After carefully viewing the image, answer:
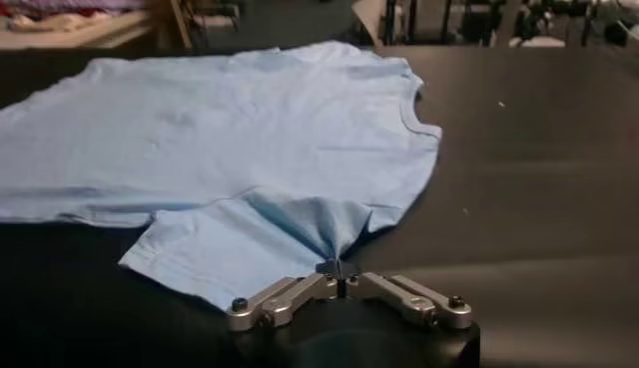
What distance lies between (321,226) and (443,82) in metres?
0.332

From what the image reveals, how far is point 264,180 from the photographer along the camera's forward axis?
32.2 centimetres

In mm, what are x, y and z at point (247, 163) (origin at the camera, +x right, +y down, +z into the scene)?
(-78, -27, 343)

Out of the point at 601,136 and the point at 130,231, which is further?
the point at 601,136

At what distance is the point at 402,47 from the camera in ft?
1.955

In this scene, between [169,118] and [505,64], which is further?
[505,64]

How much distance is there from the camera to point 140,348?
0.680ft

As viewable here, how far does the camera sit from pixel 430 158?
0.338m

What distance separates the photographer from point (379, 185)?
31.1 centimetres

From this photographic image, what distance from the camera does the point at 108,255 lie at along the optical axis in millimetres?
266

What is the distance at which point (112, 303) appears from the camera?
0.761ft

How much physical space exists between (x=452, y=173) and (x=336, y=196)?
0.122 metres

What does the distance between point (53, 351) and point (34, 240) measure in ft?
0.399

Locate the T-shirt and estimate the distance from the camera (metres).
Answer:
(231,141), 0.373 metres

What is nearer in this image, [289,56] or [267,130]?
[267,130]

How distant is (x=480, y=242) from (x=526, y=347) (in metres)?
0.083

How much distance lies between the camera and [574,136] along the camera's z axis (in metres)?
0.367

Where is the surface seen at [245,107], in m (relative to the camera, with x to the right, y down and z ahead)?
(-0.100, -0.107, 0.427)
